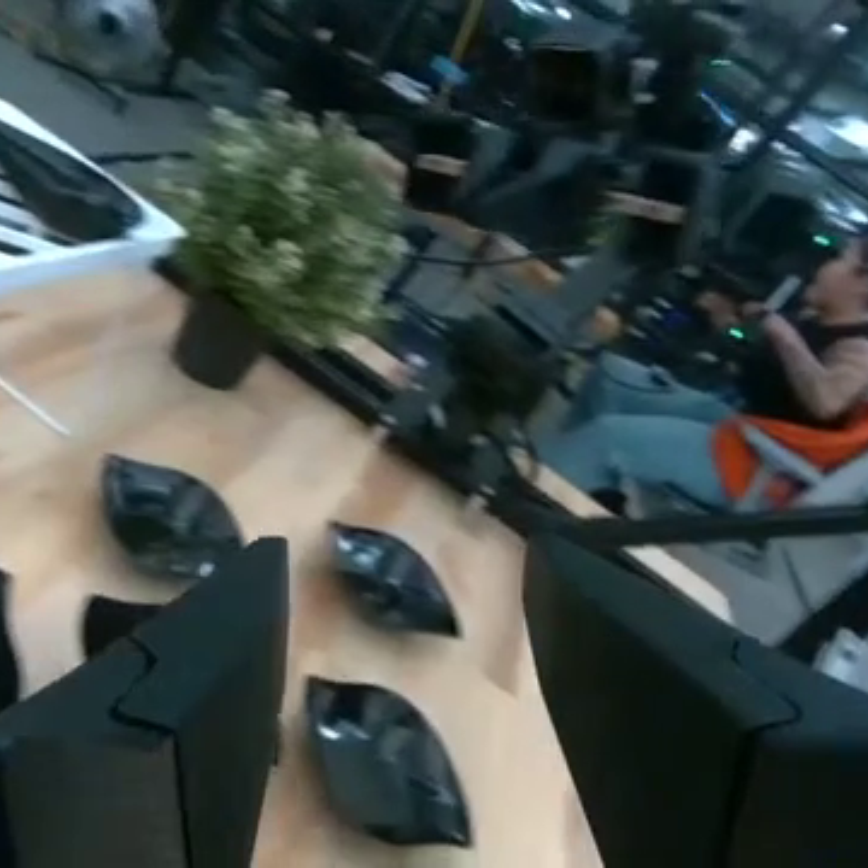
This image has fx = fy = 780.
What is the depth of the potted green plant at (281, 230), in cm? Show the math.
Actual span ≈ 17.9 cm
Edge pixels: (268, 95), (293, 344)
Span in pixels = √((293 − 268)² + (344 − 95)²) = 250 px
Distance from the camera = focal length × actual span ÷ span in pixels = 780 × 17.9 ÷ 250 = 55.8 cm
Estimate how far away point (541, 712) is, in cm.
53.7
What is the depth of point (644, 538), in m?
0.705
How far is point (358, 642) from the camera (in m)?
0.494
